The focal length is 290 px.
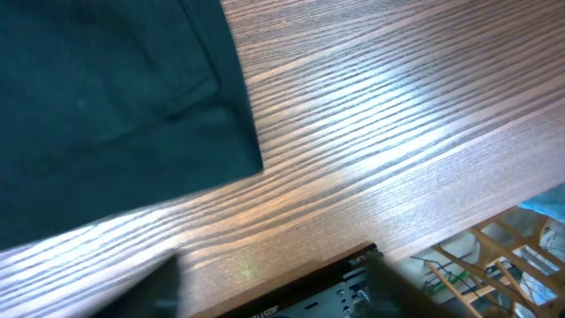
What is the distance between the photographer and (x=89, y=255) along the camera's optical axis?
227 millimetres

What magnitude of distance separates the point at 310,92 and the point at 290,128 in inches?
1.23

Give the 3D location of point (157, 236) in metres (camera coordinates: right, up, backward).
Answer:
(-0.102, -0.065, -0.237)

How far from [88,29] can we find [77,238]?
0.505 feet

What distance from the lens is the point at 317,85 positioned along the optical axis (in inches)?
8.38

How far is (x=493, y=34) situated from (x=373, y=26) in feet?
0.382

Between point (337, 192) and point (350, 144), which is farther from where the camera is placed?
point (337, 192)

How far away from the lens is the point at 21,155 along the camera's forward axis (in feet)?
0.586

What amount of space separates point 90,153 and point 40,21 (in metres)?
0.079

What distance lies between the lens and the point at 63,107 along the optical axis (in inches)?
6.77

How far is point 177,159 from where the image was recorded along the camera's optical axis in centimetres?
20.9

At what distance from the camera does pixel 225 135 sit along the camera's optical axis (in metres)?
0.211

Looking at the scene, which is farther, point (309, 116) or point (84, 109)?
point (309, 116)

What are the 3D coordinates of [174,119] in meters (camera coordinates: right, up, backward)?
(-0.072, 0.026, -0.195)

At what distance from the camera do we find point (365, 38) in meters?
0.206

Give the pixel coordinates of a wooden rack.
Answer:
(494, 256)

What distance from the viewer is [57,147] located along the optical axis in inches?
7.16
